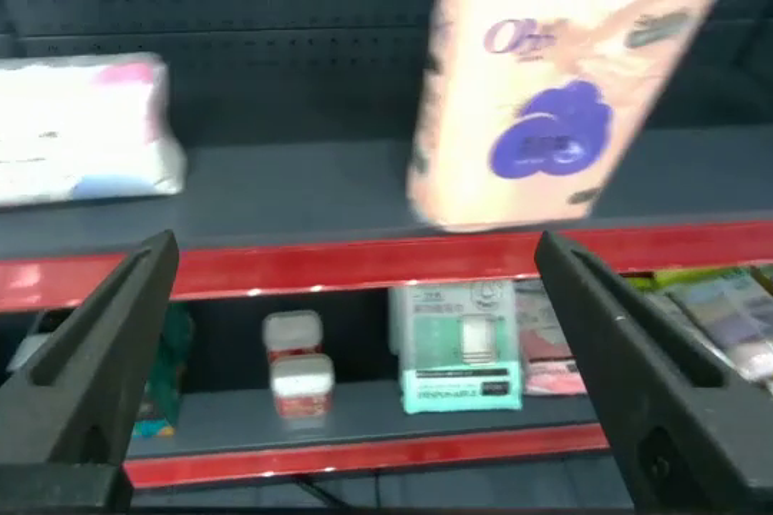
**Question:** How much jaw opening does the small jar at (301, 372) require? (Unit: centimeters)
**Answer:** 8.1 cm

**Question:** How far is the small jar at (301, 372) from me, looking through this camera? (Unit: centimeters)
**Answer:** 63.3 cm

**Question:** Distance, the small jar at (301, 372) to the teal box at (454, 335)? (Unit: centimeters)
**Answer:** 23.2 cm

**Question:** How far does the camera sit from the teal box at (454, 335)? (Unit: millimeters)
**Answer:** 682 mm

